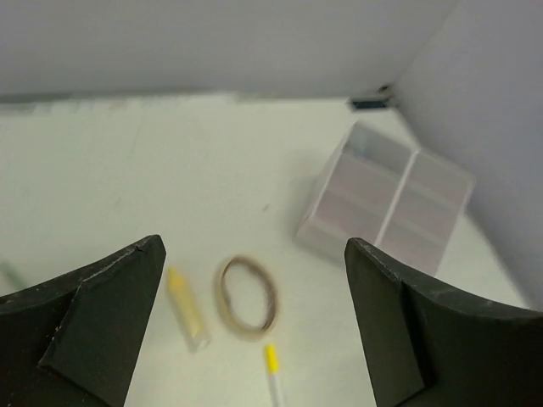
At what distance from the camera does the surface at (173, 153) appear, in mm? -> The surface at (173, 153) sits about 510 millimetres away.
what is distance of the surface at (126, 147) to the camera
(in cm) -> The surface at (126, 147) sits about 49.0 centimetres away.
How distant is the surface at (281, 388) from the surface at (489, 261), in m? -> Just about 0.447 metres.
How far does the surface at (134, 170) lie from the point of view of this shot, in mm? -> Approximately 476 millimetres.
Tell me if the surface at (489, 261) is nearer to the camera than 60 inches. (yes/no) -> yes
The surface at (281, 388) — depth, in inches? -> Around 15.3 inches.
